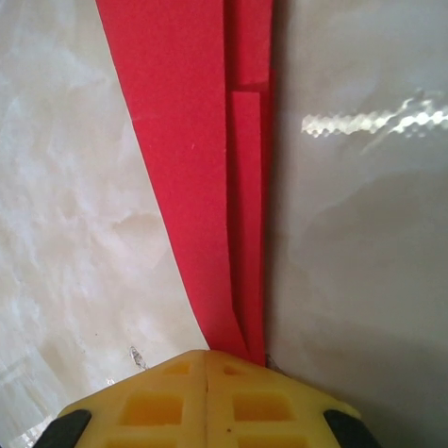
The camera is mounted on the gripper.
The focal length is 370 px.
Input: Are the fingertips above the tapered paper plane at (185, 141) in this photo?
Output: no
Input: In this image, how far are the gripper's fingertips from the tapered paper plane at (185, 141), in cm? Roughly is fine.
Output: about 6 centimeters
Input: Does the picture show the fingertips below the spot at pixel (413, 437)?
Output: no
